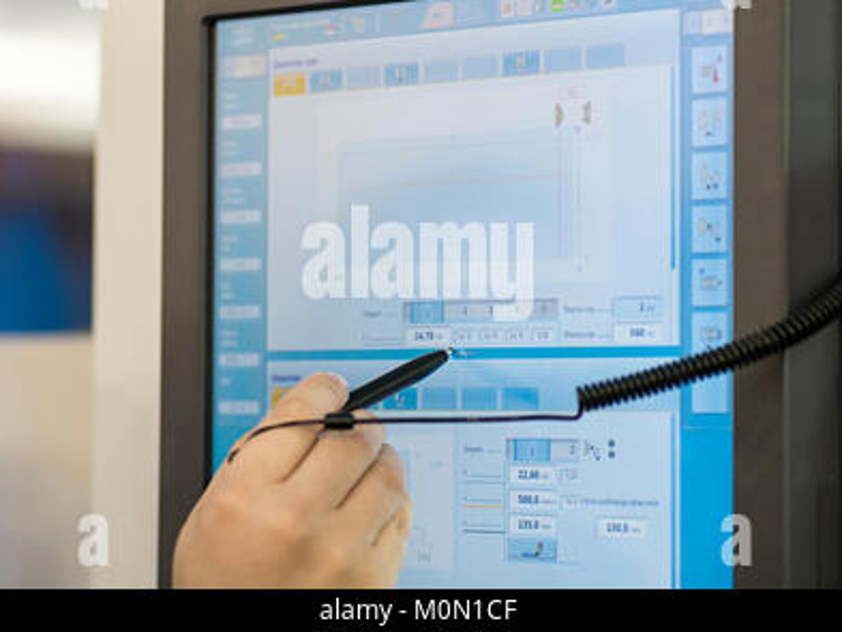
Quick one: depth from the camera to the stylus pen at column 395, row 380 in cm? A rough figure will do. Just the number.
66
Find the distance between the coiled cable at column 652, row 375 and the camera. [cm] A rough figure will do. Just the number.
63
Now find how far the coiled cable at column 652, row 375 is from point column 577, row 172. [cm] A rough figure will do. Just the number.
10
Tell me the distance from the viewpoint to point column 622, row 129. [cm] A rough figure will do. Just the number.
66
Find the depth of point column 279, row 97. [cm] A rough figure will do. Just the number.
71
